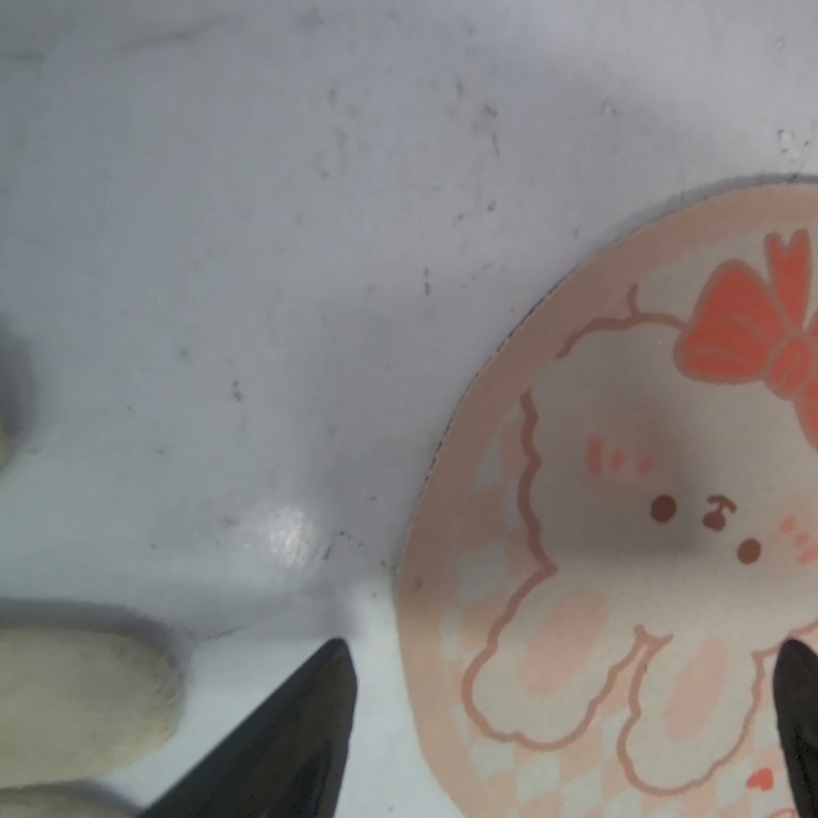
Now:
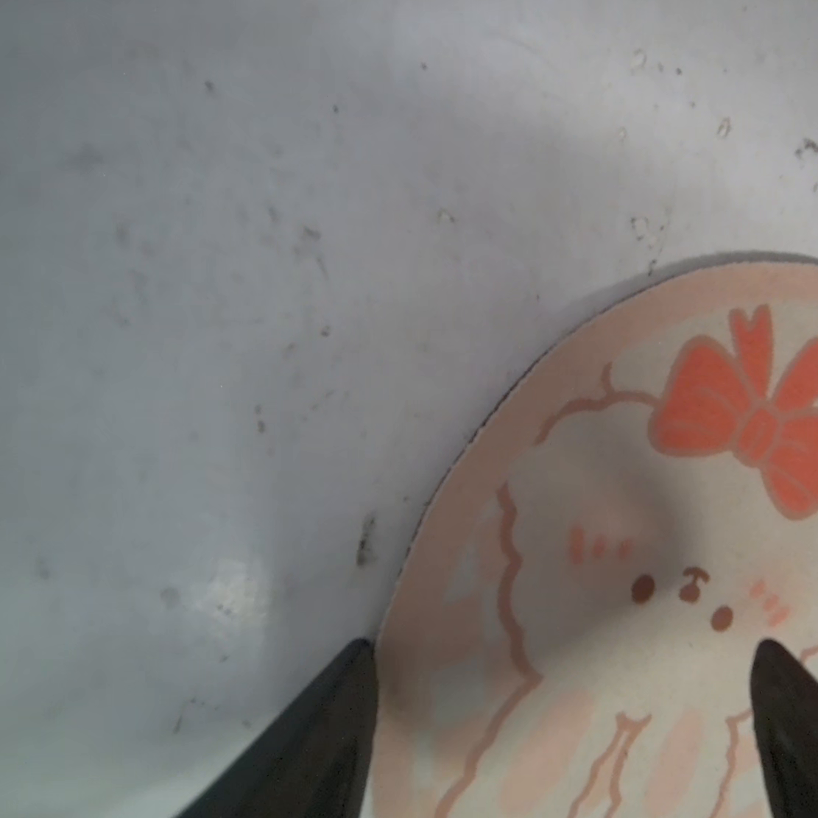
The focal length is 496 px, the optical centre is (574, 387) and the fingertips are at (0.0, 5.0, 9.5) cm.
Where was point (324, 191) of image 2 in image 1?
[503, 72]
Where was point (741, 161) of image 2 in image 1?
out of view
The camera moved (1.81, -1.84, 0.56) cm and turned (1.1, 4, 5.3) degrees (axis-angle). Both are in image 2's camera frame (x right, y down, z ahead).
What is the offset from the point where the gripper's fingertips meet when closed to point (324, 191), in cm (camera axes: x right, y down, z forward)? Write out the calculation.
Match in image 1: (503, 72)
Lens distortion: small
Corrected for the turn = (503, 72) rotated by (-1.1, -4, -5.3) degrees = (440, 90)
Disparity in x = 440 - 324 = 116 px
Pixels from centre = 440 - 574 = -134 px
Depth = (focal length · move right - pixels from centre · move ahead) / disparity = (496 · 1.81 - (-134) · 0.56) / 116 = (897.76 - (-75.04)) / 116 = 972.8 / 116 = 8.4 cm
Right of the camera ≈ -4.2 cm
Down from the camera ≈ -3.1 cm
Offset = (right, down, depth) - fingertips = (-4.2, -3.1, 8.4) - (0.0, 5.0, 9.5) = (-4.2, -8.1, -1.1) cm
Between the fingers? no
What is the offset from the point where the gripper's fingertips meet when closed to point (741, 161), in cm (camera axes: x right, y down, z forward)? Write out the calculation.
Match in image 1: out of view, so can't triangulate
Depth by eye ≈ 10.1 cm
Right of the camera ≈ 3.4 cm
Down from the camera ≈ -4.3 cm
Offset = (right, down, depth) - fingertips = (3.4, -4.3, 10.1) - (0.0, 5.0, 9.5) = (3.4, -9.3, 0.6) cm
Between the fingers? no
